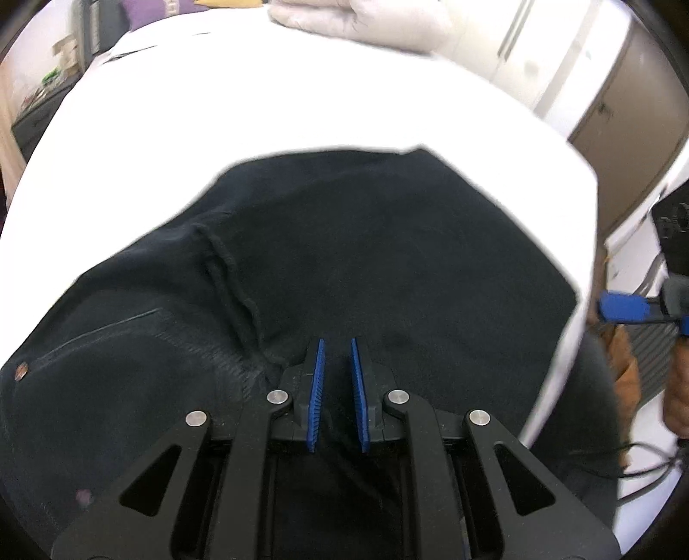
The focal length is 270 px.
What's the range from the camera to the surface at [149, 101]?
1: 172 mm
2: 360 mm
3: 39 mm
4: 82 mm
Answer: 2
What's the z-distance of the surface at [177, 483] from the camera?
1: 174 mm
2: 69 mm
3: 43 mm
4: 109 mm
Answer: 3
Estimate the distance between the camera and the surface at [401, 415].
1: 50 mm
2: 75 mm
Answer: 2
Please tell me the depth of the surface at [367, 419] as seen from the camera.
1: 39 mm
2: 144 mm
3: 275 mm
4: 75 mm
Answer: 4
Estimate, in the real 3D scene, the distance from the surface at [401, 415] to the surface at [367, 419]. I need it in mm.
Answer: 11 mm
